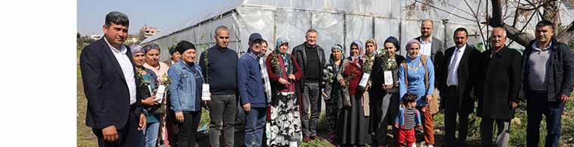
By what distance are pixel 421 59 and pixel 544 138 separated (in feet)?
5.40

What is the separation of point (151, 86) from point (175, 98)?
0.41 metres

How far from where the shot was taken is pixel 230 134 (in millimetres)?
4926

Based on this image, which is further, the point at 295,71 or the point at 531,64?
the point at 295,71

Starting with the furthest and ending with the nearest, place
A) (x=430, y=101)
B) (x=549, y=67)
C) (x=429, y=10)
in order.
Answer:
(x=429, y=10)
(x=430, y=101)
(x=549, y=67)

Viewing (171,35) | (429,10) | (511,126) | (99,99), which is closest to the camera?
(99,99)

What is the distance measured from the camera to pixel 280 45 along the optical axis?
5.23 m

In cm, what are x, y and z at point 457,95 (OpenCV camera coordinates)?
(182, 24, 510)

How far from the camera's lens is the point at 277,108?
5419 millimetres

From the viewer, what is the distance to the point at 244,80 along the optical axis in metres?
4.76

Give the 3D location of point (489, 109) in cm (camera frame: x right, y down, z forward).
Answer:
(205, 36, 478)

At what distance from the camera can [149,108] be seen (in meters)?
3.92

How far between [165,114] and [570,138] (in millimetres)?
4359

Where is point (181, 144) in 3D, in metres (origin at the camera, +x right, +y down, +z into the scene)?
(-0.94, 0.64, 4.47)

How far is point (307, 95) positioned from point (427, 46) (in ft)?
5.00

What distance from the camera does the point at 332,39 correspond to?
8610mm

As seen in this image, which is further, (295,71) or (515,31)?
(515,31)

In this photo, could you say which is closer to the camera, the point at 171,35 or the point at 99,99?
the point at 99,99

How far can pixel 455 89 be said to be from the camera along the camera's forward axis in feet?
16.8

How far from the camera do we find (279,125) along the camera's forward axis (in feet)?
17.9

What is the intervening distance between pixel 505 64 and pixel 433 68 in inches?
29.2

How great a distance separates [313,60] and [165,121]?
2.00 m

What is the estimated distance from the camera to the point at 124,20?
3.19 m
